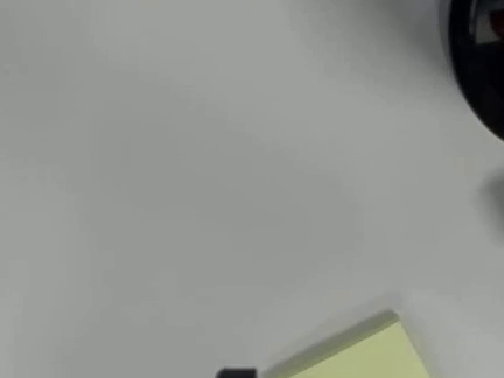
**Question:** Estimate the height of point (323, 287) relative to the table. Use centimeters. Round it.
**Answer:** It's 0 cm up.

